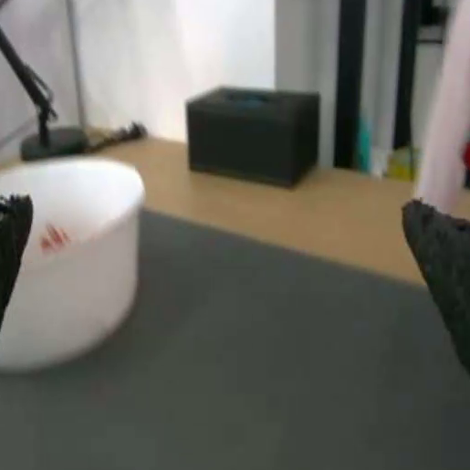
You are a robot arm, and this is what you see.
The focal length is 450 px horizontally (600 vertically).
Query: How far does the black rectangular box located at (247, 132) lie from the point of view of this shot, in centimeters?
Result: 73.2 cm
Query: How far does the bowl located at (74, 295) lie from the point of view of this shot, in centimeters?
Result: 39.5 cm
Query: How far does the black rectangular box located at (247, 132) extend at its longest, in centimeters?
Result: 22.3 cm
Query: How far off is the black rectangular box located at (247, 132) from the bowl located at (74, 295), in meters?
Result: 0.424 m
